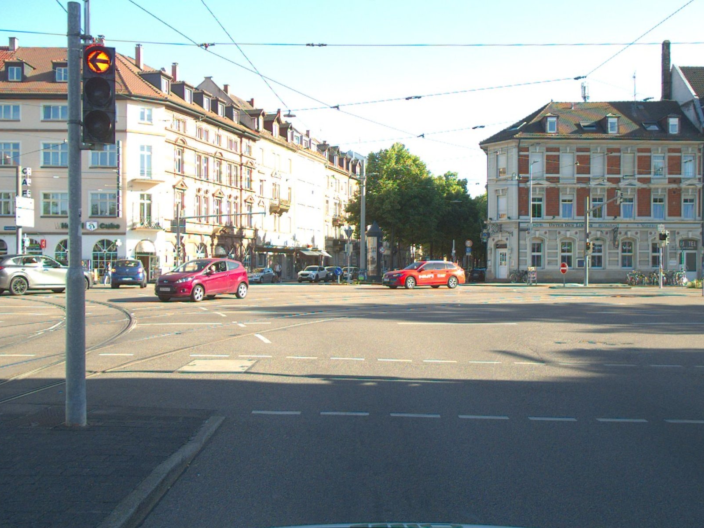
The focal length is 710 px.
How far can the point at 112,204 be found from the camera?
58.0 meters

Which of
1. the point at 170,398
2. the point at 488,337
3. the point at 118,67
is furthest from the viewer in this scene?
the point at 488,337

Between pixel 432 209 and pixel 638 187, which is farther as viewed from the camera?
pixel 432 209

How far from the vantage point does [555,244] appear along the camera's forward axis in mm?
57503

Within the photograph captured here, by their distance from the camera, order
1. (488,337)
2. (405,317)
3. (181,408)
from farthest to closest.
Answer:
(405,317), (488,337), (181,408)

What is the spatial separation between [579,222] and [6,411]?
55.2 m

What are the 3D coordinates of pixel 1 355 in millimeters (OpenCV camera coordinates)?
(-5237, 1311, 10775)

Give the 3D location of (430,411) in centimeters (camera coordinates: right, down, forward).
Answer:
(80, 144, 723)

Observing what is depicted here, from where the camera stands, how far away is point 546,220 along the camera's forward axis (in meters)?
57.3

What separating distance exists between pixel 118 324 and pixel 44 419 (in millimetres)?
9958

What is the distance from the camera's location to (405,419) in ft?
22.3

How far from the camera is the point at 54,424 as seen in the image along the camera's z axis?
6.27 metres

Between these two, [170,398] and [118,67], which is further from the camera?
[170,398]

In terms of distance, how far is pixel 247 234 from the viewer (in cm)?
7447

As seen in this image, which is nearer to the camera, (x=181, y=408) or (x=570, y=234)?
(x=181, y=408)

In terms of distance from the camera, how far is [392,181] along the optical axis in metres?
70.9

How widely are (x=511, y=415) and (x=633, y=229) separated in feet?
180

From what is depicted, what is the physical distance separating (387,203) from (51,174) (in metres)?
28.8

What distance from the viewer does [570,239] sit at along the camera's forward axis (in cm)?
5775

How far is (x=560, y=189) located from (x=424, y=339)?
47.2 m

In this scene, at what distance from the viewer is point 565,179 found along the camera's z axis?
189 ft

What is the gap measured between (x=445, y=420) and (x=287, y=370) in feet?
10.3

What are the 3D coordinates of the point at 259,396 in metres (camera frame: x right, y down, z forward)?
(-1.01, 1.38, 7.81)
